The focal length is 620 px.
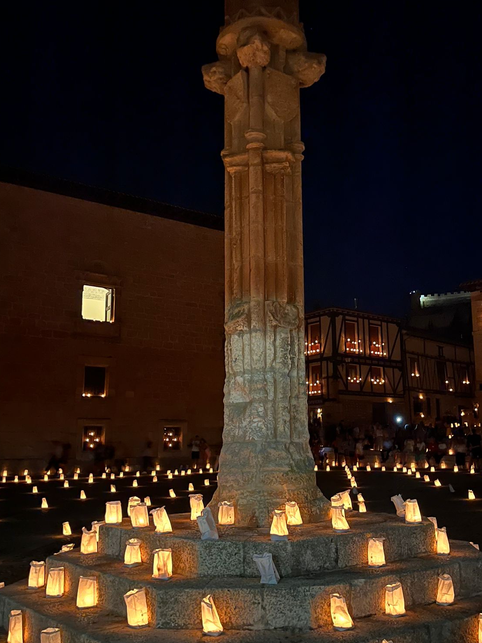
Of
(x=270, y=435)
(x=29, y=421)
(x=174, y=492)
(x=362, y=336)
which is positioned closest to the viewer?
(x=270, y=435)

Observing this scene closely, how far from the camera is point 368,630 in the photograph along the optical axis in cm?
392

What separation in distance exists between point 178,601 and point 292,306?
3.04m

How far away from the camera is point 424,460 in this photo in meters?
19.8

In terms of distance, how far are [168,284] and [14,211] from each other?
5.75 m

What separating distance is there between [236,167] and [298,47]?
5.19 ft

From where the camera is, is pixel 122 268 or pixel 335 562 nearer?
pixel 335 562

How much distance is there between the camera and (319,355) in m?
33.1

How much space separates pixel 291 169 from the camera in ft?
21.3

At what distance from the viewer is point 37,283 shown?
2009cm

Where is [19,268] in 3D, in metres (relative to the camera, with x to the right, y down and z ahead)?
(-6.88, -1.66, 19.81)

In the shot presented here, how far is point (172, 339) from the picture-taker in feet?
74.7

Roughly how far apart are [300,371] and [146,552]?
7.35 ft

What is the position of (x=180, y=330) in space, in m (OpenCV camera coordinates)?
(-2.21, 0.32, 22.98)

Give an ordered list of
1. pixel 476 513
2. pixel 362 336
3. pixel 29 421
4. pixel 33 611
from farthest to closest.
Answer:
pixel 362 336, pixel 29 421, pixel 476 513, pixel 33 611

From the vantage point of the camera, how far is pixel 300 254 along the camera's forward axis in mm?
6475

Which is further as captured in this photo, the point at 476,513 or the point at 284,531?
the point at 476,513

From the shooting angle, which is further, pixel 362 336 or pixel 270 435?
pixel 362 336

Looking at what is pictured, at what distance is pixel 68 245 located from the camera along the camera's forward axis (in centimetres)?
2089

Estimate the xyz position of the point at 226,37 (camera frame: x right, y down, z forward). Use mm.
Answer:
(-150, -3034, 6679)

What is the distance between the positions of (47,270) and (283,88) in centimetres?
1527

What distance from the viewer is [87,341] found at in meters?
20.8

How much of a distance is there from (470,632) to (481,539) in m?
3.68
